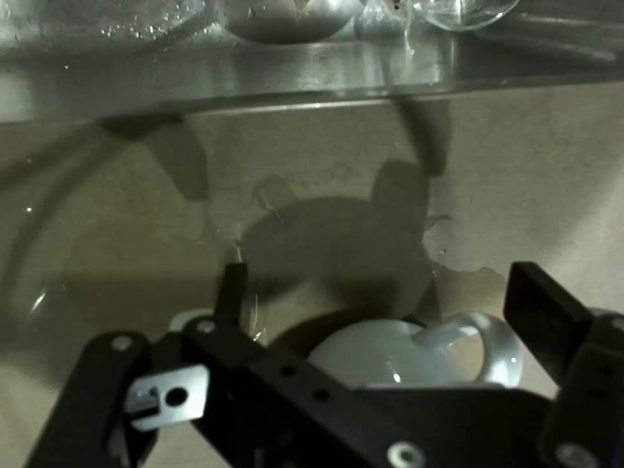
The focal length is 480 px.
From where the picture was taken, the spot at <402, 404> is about 3.7 in away.
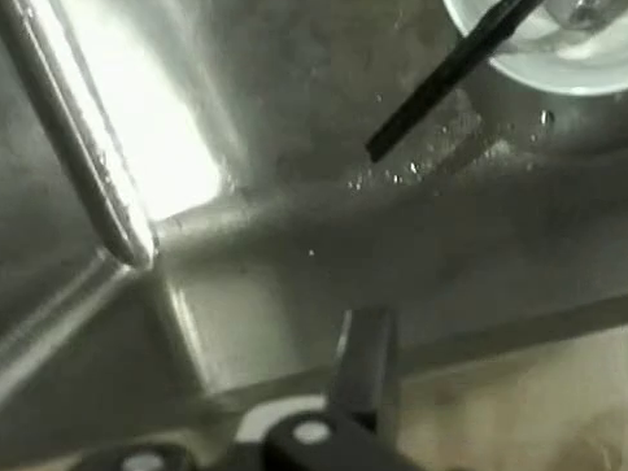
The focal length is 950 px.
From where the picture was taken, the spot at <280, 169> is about 18.3 in away.
